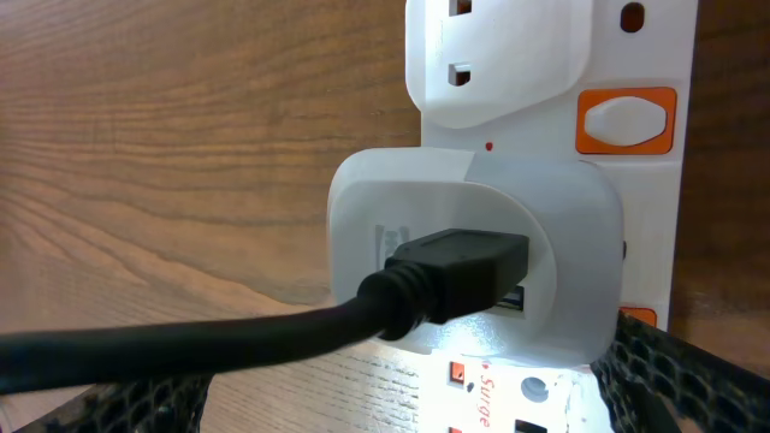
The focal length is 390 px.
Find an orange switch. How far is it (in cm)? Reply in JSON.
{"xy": [629, 110], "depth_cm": 9.1}
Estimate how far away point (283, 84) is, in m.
0.174
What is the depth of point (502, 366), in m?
0.112
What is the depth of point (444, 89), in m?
0.107
